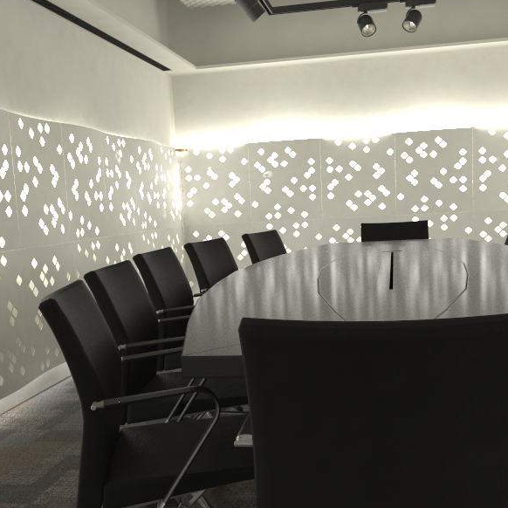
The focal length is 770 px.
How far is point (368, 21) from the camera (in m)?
4.595
